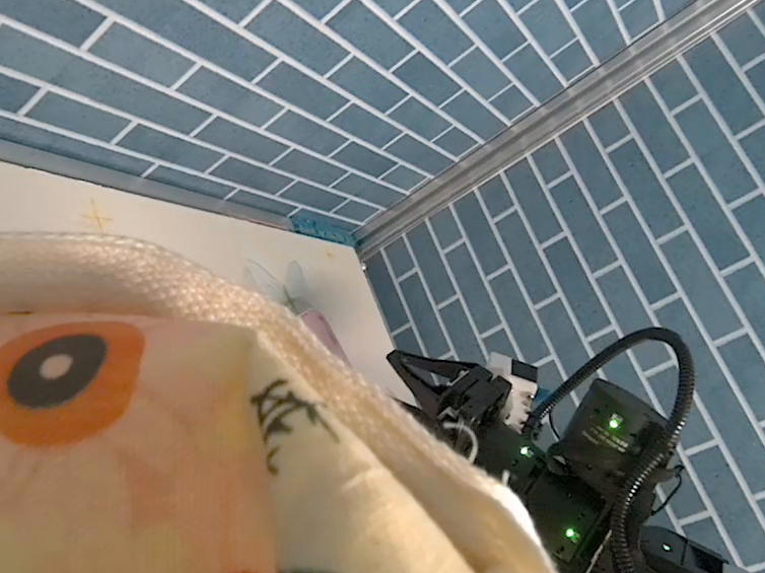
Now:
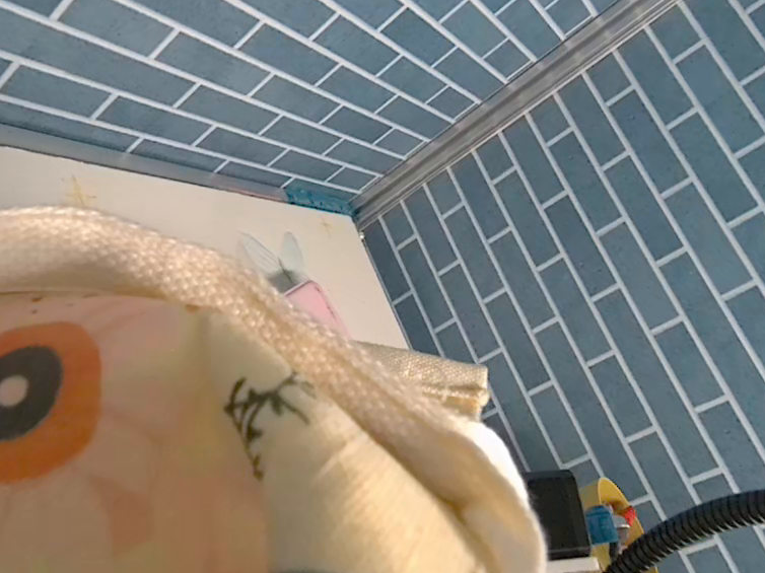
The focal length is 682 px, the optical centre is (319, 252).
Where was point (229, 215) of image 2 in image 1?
[237, 242]
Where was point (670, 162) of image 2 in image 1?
[666, 210]
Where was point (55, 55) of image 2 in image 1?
[81, 83]
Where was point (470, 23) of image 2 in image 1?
[477, 68]
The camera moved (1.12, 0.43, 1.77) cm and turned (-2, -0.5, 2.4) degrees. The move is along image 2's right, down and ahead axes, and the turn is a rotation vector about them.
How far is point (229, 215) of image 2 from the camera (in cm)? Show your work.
In image 1: (237, 242)
Lens distortion: small
With the camera's turn undone = (237, 242) rotated by (2, 0.5, -2.4) degrees = (242, 222)
Parallax in x = 242 − 229 = 13 px
Pixels from centre = 242 − 319 = -77 px
Depth = (focal length × move right − pixels from centre × move ahead) ÷ parallax = (682 × 1.12 − (-77) × 1.77) ÷ 13 = (763.84 − (-136.29)) ÷ 13 = 900.13 ÷ 13 = 69.2 cm
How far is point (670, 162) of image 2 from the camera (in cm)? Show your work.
In image 1: (666, 210)
Lens distortion: small
With the camera's turn undone = (666, 210) rotated by (2, 0.5, -2.4) degrees = (672, 171)
Parallax in y = 171 − 162 = 9 px, too small to triangulate
Depth by eye ≈ 78.9 cm
